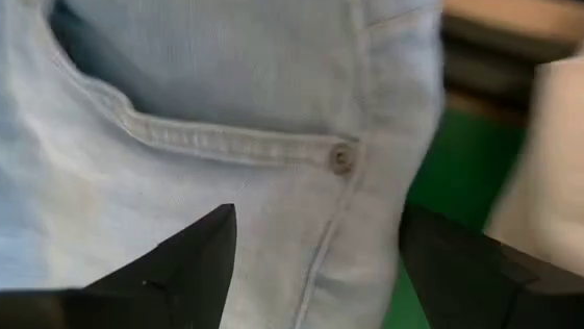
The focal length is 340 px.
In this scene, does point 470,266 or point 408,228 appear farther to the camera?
point 408,228

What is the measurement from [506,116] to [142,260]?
0.384ft

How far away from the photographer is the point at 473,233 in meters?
0.08

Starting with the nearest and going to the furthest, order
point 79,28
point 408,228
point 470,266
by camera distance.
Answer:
point 470,266 < point 408,228 < point 79,28

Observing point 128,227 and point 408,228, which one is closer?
point 408,228

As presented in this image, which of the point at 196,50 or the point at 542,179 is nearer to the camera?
the point at 542,179

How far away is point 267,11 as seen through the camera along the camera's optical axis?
119mm

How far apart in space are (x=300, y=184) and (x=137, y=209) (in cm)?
7.8

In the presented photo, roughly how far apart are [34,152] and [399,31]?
0.18 meters

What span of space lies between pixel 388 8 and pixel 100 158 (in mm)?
137

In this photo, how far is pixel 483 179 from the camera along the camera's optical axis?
0.12 metres

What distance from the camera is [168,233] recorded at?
0.476 feet

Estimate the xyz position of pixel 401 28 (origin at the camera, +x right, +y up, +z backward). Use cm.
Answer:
(3.2, 4.0, -9.9)

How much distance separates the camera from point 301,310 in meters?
0.12

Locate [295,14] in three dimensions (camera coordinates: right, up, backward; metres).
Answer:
(0.001, 0.052, -0.115)

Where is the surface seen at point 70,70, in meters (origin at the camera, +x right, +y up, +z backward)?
(-0.102, 0.043, -0.149)

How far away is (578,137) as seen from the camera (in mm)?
88

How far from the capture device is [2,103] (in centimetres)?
17.3

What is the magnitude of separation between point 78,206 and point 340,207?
0.13 metres

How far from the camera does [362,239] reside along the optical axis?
113 millimetres

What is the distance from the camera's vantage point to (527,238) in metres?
0.10

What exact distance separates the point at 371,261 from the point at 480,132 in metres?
0.06

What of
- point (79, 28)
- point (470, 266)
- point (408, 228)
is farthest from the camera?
point (79, 28)
